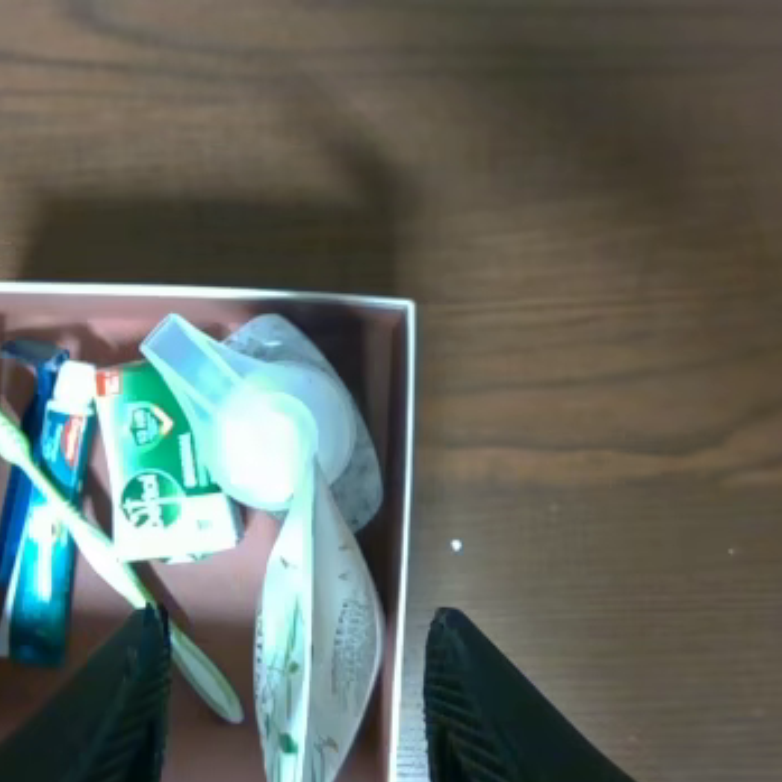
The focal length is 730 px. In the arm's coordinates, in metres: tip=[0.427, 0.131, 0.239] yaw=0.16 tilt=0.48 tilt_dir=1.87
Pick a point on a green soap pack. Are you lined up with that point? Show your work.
Green soap pack: pixel (175, 514)
Going straight down, the gripper lands at: (335, 501)
Error right in the picture ≈ -0.069 m
Error up in the picture ≈ -0.004 m
Picture right, in the arm's axes = (cos(yaw), sin(yaw)) = (cos(0.16), sin(0.16)) = (0.987, 0.159)
Picture up, in the arm's axes = (-sin(yaw), cos(yaw)) = (-0.159, 0.987)
Move = error right × picture right + error up × picture up = -0.069 × (0.987, 0.159) + (-0.004) × (-0.159, 0.987) = (-0.067, -0.015) m
Goal = tip + move = (0.427, 0.131) + (-0.067, -0.015) = (0.360, 0.116) m
Distance to move = √((-0.067)² + (-0.015)²) = 0.069 m
Lined up (within 0.02 m)? 0.069 ≥ 0.02, so no
